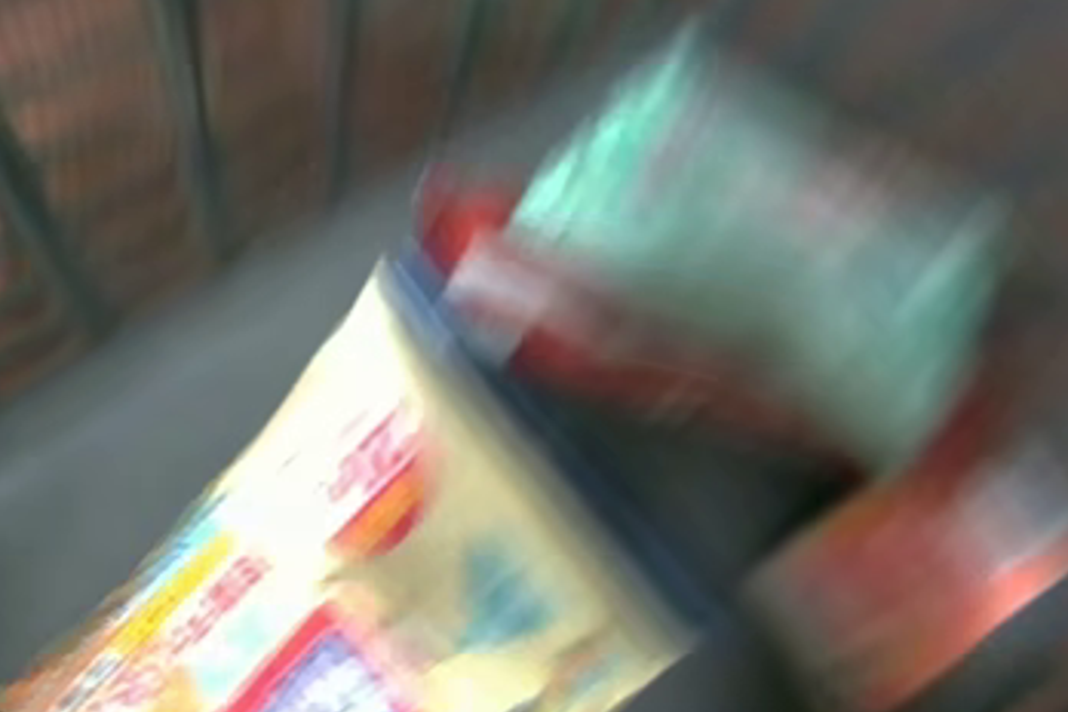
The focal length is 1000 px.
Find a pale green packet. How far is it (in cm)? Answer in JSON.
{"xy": [762, 222], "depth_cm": 28.4}
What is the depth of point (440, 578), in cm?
27.9
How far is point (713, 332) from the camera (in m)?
0.280
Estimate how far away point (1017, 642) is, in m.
0.300
